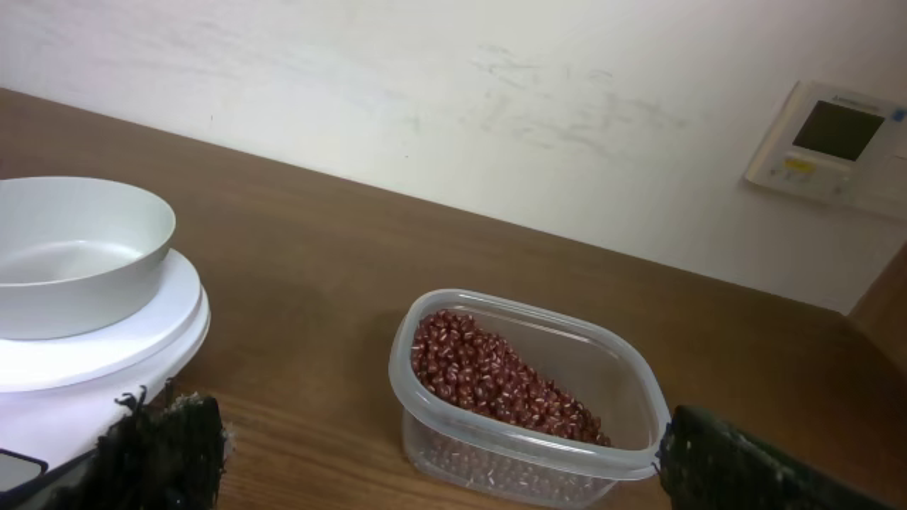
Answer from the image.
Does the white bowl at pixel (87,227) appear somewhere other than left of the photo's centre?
No.
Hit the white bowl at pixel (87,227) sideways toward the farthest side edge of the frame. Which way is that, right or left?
Right.
